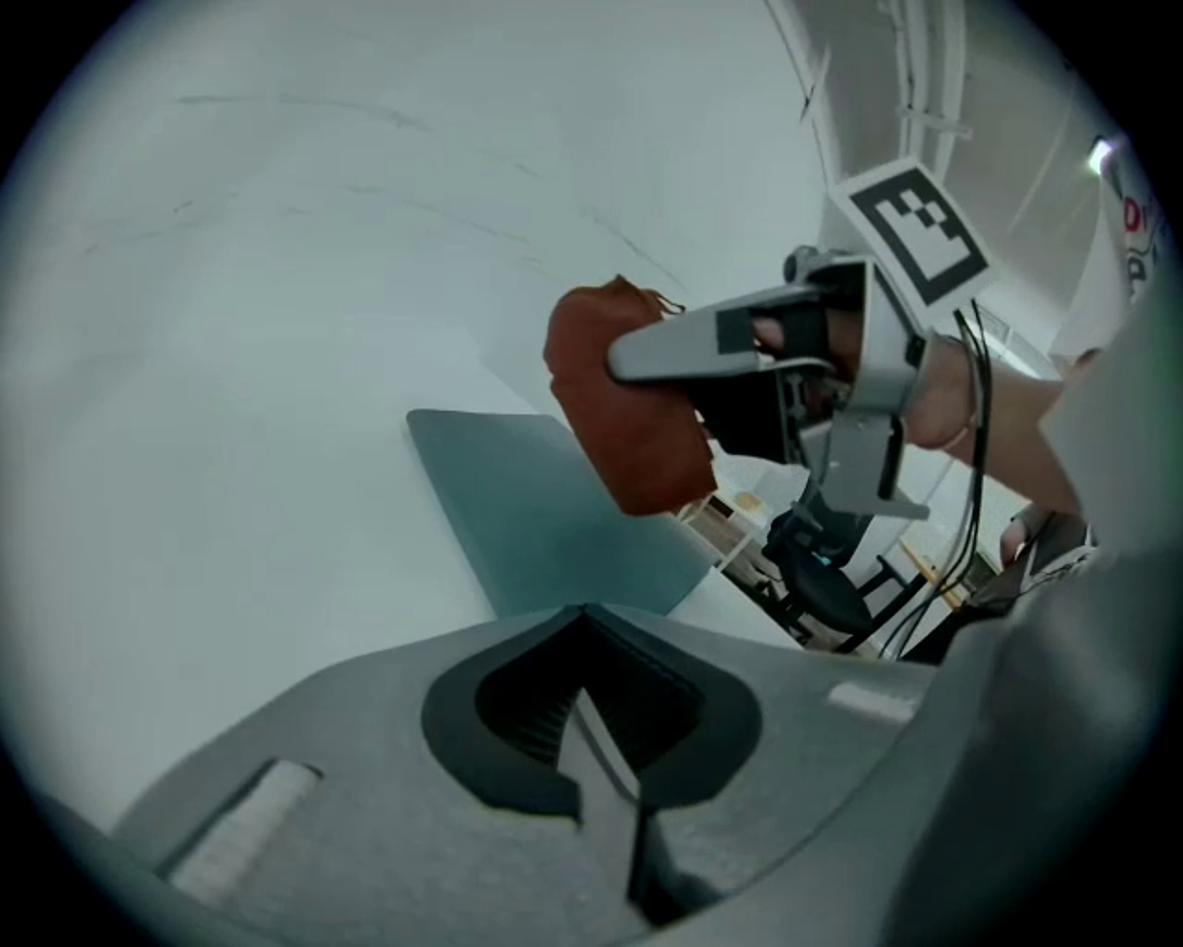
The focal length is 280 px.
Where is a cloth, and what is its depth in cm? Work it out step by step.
Location: (642, 439)
Edges: (566, 415), (675, 385)
Size in the image = sqrt((675 - 566)^2 + (415 - 385)^2) = 113 px
Actual size ≈ 6.5 cm
Depth = focal length * actual size / size in the image = 280 * 6.5 / 113 = 16.1 cm
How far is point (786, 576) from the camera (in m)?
1.06
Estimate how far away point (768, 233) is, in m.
0.74
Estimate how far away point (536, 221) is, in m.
0.35
